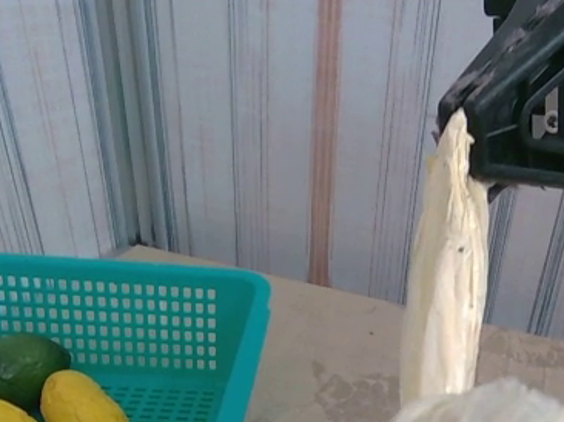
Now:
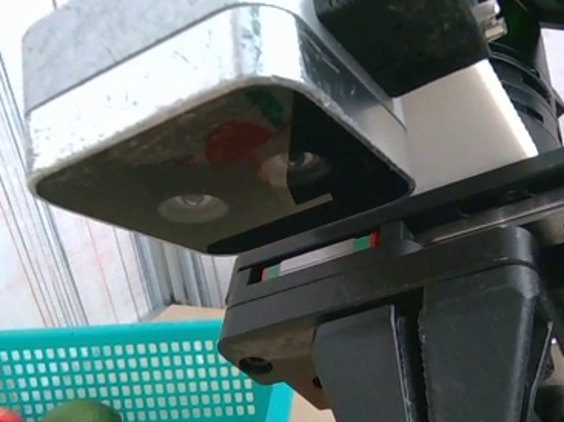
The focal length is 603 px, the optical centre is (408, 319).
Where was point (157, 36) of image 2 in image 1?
out of view
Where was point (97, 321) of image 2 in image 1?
[54, 251]
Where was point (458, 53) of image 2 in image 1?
moved
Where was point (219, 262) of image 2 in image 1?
[192, 206]
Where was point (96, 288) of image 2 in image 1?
[57, 217]
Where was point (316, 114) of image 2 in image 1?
moved
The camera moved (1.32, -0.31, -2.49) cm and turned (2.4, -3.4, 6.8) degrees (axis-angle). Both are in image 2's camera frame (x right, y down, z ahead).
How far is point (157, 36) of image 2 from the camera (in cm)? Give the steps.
Match in image 1: out of view, so can't triangulate
Depth by eye ~ 6.9 cm
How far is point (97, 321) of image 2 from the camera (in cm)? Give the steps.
Match in image 1: (54, 251)
Lens distortion: small
Corrected for the turn = (54, 251) rotated by (-2.4, 3.4, -6.8) degrees = (97, 317)
Shift in y = 317 - 321 = -4 px, too small to triangulate
Depth by eye ~ 75.8 cm
